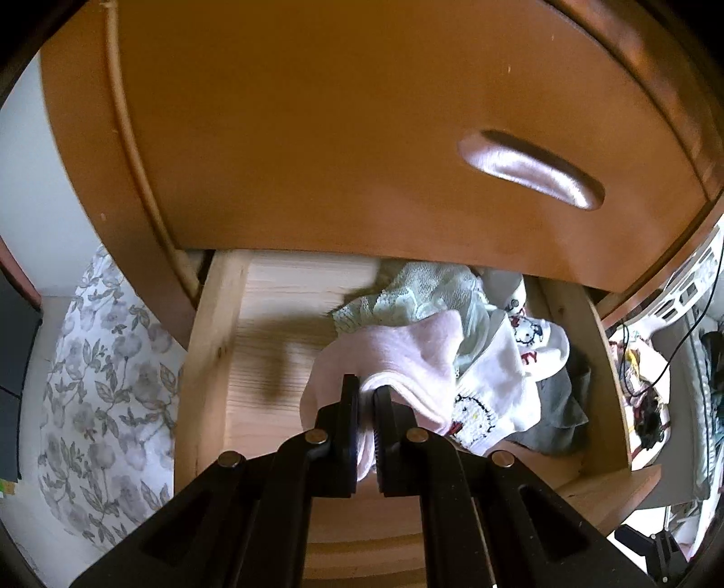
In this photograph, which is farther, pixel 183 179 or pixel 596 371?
pixel 596 371

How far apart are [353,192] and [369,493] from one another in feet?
0.64

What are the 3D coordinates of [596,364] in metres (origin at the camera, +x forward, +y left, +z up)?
(0.207, -0.244, -0.056)

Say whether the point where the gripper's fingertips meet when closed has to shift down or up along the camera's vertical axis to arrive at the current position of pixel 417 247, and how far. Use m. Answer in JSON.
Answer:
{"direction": "up", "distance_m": 0.069}

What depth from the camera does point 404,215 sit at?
0.410ft

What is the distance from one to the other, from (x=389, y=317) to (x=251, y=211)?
0.14 meters

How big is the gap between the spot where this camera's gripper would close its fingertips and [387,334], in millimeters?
37

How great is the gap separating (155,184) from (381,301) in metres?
0.18

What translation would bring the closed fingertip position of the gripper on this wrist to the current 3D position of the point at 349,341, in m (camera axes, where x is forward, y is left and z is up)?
(0.027, 0.007, 0.017)

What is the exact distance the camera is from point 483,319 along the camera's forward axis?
0.719ft

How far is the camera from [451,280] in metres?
0.24

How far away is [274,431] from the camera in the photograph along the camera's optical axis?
0.18 meters

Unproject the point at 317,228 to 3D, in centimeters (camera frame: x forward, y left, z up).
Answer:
(13.0, 2.1, 4.0)

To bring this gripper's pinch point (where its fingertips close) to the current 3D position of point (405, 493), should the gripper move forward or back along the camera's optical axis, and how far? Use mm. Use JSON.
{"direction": "back", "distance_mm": 63}

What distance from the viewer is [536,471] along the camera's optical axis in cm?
18.9

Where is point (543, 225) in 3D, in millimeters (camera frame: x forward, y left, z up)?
(127, -103, 48)

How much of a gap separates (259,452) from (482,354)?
0.597ft

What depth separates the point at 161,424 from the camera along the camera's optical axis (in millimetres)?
299

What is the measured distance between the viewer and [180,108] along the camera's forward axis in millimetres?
66

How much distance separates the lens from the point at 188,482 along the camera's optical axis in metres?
0.10

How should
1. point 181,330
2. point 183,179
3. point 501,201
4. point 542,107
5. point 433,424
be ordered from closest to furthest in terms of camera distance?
point 542,107
point 183,179
point 501,201
point 433,424
point 181,330

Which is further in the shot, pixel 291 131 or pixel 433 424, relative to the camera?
pixel 433 424

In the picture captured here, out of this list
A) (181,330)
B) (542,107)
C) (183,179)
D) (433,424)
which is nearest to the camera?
(542,107)

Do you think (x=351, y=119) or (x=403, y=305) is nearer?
(x=351, y=119)

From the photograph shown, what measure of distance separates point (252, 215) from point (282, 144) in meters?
0.04

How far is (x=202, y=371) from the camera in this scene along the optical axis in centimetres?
14.3

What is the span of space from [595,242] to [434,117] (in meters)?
0.14
